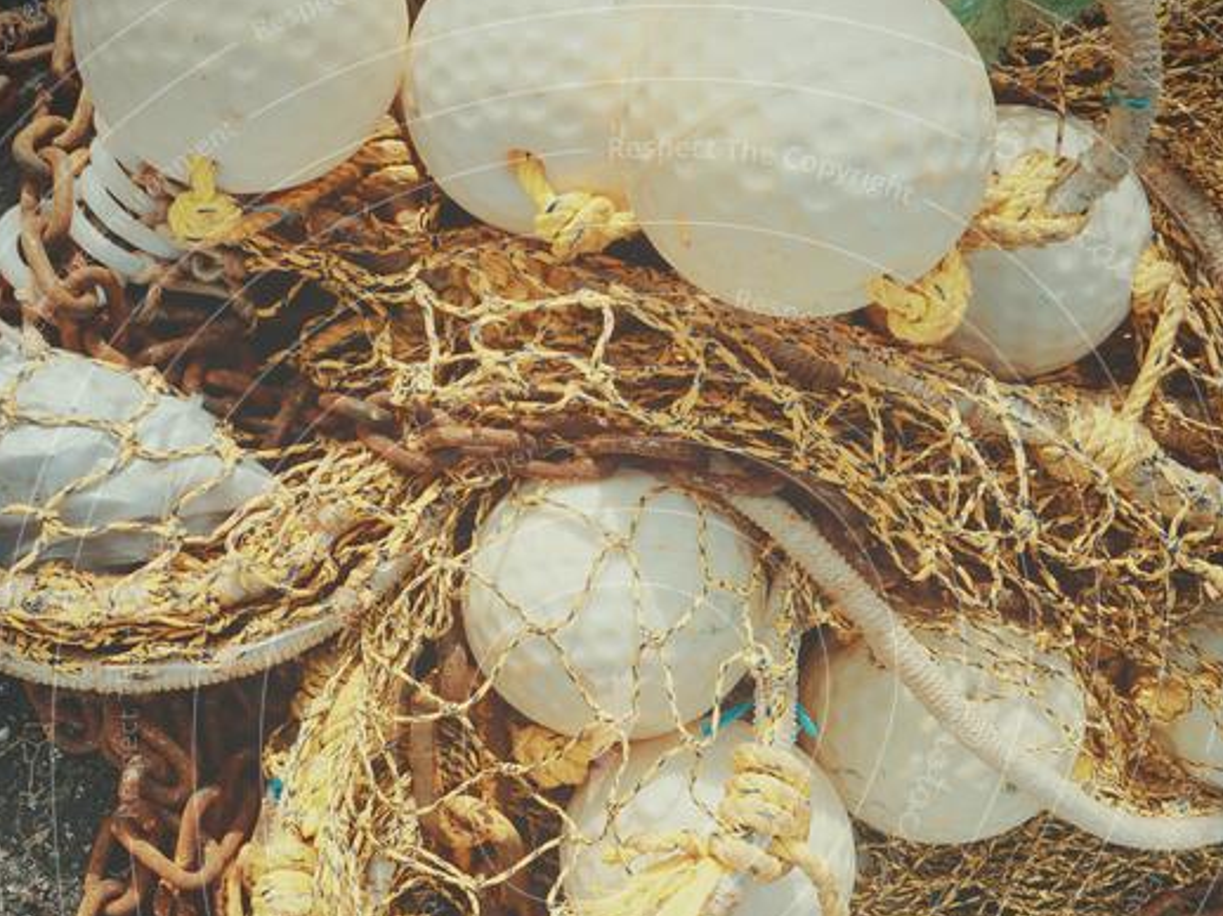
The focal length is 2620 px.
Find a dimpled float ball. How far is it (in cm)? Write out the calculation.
Location: (806, 135)
Endpoints: (655, 244), (957, 27)
Span in pixels = sqrt((957 - 655)^2 + (244 - 27)^2) = 372 px
Real span: about 20.8 cm
Distance = focal length * real span / span in pixels = 2620 * 20.8 / 372 = 146.5 cm
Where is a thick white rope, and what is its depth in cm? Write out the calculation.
Location: (973, 723)
Endpoints: (723, 496), (1214, 846)
Span in pixels = sqrt((1214 - 723)^2 + (846 - 496)^2) = 603 px
Real span: about 36.3 cm
Distance = focal length * real span / span in pixels = 2620 * 36.3 / 603 = 157.7 cm
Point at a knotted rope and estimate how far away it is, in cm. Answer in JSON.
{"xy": [702, 872], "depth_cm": 151.1}
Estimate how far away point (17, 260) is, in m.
1.621
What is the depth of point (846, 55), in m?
1.460
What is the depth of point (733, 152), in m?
1.465
